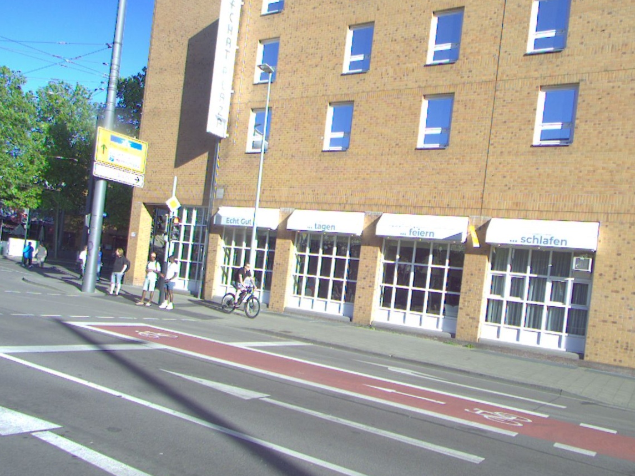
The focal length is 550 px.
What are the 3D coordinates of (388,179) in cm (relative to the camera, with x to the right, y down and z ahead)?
(249, -196, 1925)

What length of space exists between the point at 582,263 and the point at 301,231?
9.88 metres

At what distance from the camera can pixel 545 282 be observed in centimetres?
1620

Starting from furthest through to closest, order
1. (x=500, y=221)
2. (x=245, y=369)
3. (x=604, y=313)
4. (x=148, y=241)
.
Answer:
(x=148, y=241) → (x=500, y=221) → (x=604, y=313) → (x=245, y=369)

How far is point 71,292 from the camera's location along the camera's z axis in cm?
2137

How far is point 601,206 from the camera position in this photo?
1523 cm

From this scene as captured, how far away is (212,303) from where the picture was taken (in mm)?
22601

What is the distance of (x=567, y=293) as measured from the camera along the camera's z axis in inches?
616

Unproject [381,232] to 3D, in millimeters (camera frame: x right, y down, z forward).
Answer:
(2191, -168, 18708)

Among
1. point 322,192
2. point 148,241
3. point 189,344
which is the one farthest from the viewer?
point 148,241

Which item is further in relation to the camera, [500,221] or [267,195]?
[267,195]

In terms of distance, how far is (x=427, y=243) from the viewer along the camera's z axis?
1874 cm

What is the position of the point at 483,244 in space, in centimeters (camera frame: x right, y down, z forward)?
(523, 19, 1703)

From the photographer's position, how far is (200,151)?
24.9m

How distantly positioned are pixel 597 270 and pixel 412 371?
23.3 ft

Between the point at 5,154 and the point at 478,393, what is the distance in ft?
240

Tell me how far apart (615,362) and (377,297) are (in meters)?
7.81

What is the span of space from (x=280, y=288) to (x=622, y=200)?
12.2 meters

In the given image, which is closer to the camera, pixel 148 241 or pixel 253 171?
pixel 253 171

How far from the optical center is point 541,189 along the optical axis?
640 inches

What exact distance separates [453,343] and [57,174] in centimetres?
4343

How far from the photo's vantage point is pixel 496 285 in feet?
55.7

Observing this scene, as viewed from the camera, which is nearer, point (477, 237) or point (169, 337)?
point (169, 337)
